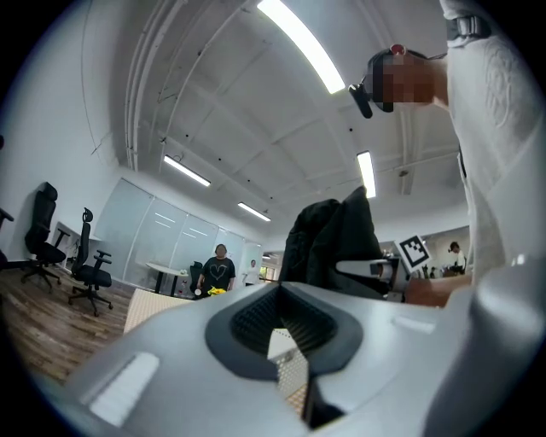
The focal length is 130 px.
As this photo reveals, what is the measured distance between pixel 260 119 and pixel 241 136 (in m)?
0.621

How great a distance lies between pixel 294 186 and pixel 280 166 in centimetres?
99.1

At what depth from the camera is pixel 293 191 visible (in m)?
4.120

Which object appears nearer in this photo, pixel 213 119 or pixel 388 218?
pixel 213 119

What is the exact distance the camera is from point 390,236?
281.1 centimetres

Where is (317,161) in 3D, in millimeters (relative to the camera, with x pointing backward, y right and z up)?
(-2976, 1056, 1408)

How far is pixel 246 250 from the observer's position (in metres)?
4.665

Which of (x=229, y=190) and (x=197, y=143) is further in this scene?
(x=229, y=190)

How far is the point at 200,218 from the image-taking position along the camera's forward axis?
3.611 m

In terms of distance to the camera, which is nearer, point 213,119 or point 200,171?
point 213,119

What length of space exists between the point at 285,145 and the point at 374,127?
1900 mm

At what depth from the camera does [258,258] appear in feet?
16.434

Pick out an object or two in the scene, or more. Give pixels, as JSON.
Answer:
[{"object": "garment", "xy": [330, 243]}]

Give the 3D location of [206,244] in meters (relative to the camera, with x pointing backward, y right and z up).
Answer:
(-3.571, -2.093, -0.800)

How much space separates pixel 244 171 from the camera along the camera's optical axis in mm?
3565

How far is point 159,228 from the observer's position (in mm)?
2693

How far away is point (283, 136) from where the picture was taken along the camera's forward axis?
2.503 metres

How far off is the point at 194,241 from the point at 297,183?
337.3cm
